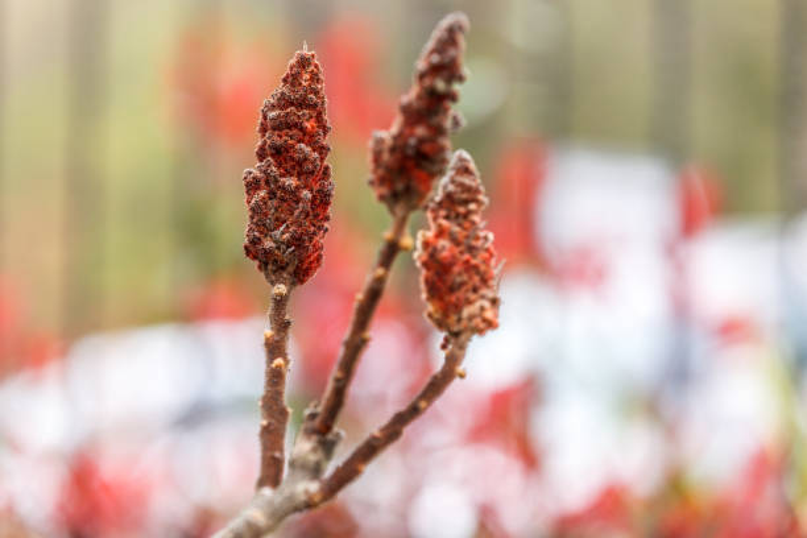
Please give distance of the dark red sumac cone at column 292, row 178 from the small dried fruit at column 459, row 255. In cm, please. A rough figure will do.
11
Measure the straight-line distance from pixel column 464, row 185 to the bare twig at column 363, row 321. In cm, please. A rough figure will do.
10
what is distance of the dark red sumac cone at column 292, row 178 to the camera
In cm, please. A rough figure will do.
91
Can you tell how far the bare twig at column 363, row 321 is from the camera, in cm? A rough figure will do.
91
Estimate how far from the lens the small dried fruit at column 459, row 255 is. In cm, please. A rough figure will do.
90
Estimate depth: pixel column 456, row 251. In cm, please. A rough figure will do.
90
